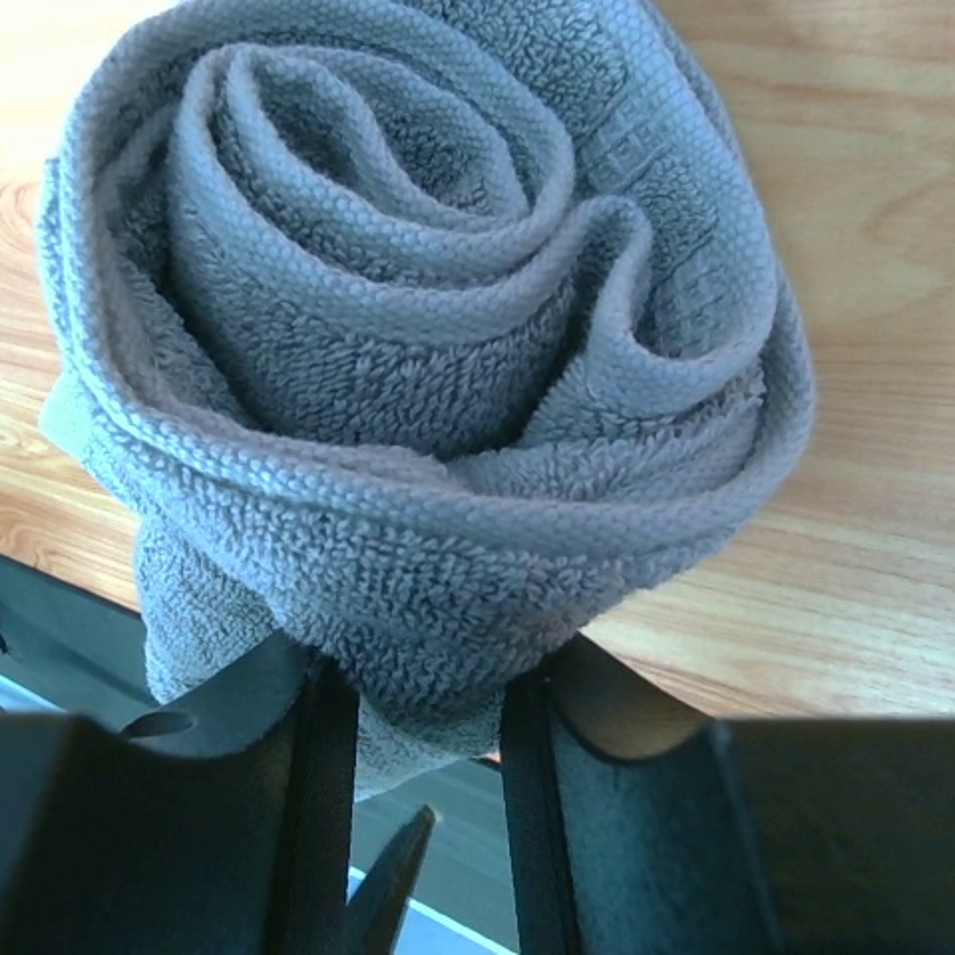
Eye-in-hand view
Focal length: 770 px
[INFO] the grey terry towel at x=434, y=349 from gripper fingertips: 6.5 cm
